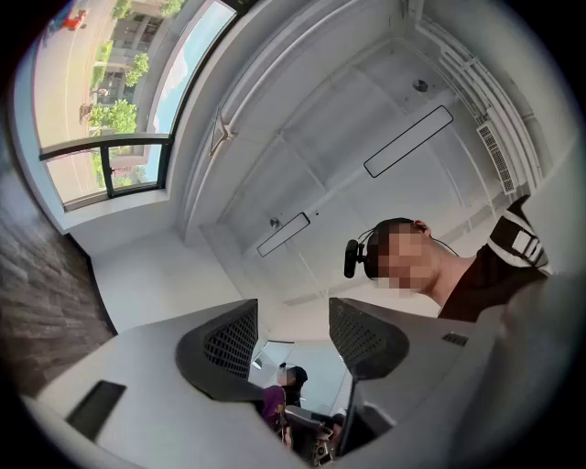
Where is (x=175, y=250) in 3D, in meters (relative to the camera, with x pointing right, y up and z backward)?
(-2.225, -0.308, -2.174)

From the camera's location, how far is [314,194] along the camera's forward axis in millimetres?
2081

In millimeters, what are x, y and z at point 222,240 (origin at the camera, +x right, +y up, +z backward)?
(-1641, -143, -3087)

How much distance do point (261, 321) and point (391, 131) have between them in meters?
4.043

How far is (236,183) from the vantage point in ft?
7.736

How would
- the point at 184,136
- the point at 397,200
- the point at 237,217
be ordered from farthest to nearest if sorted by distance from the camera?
1. the point at 237,217
2. the point at 397,200
3. the point at 184,136

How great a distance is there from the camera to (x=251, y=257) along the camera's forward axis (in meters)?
3.165

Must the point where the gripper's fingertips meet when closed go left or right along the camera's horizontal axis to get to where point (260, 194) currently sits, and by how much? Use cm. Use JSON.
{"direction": "left", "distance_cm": 60.1}

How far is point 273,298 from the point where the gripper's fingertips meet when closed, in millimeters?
3518

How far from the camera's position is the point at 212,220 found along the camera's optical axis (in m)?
2.991

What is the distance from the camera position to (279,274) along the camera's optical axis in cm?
289.2

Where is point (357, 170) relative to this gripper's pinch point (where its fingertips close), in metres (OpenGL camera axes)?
(0.873, 0.911, -1.558)

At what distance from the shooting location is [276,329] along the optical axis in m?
2.735

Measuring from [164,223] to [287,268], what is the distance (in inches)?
101.05

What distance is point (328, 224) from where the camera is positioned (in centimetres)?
213.5

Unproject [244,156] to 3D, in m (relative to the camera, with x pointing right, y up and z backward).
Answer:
(-0.719, 1.174, -1.851)

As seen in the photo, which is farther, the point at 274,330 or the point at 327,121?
the point at 274,330

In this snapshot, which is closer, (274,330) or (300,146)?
(300,146)

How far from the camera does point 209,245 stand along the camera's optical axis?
2.771 m

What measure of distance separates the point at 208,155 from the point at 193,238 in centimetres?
205.5

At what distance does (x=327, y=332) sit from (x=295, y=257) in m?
1.411

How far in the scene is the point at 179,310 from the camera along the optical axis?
68.92 inches

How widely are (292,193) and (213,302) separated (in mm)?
2461

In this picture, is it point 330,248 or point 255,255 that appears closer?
point 330,248

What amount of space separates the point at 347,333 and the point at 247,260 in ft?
11.102

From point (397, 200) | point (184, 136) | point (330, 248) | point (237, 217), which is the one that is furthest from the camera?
point (237, 217)

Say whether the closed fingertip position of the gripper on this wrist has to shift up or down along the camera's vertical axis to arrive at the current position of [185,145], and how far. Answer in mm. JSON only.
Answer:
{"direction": "up", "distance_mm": 1039}
